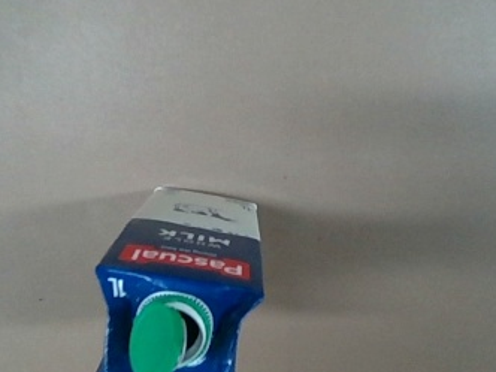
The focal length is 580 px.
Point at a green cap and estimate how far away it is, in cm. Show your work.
Location: (159, 336)
Edge pixels: (130, 337), (184, 348)
Apparent span = sqrt((184 - 130)**2 + (348 - 337)**2) = 55 px
Physical span ~ 2.2 cm
Depth = focal length * physical span / apparent span = 580 * 2.2 / 55 = 23.2 cm
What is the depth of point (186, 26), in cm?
39.7
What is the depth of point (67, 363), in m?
0.454
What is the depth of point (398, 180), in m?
0.420
